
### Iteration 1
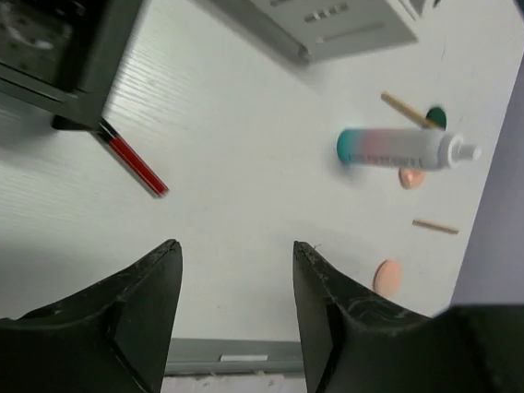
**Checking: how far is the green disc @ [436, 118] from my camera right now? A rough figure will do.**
About 58 centimeters.

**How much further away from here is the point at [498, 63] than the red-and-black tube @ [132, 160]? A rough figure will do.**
About 39 centimeters.


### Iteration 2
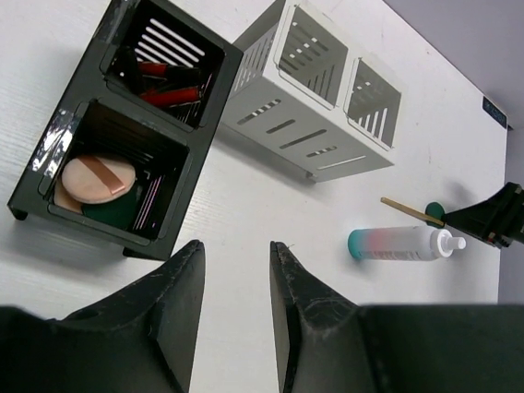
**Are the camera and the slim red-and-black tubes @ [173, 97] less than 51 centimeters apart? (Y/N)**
Y.

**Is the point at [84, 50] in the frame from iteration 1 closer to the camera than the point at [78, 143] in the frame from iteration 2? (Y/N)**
Y.

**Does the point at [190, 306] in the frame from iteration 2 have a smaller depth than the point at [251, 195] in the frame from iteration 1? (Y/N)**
Y.


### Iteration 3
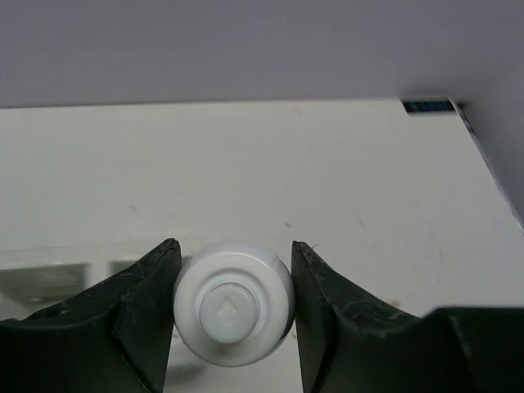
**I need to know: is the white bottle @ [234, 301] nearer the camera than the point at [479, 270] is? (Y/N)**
Y.

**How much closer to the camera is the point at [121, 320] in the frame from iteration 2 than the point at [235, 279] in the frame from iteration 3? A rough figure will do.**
5 centimeters.

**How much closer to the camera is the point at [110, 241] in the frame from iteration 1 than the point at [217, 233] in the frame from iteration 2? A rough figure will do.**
12 centimeters.

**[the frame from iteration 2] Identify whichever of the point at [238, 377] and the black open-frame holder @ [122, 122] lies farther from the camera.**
The point at [238, 377].

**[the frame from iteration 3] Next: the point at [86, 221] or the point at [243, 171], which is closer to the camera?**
The point at [86, 221].

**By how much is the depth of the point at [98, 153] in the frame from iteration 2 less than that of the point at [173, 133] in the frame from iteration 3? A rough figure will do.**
21 centimeters.

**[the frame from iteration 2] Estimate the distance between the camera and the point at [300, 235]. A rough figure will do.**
About 49 centimeters.

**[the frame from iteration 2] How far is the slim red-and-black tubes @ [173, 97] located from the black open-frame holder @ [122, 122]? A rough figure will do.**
About 5 centimeters.

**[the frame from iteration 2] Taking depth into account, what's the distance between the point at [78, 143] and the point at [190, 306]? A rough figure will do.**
About 26 centimeters.

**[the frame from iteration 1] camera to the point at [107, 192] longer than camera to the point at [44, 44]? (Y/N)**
Y.

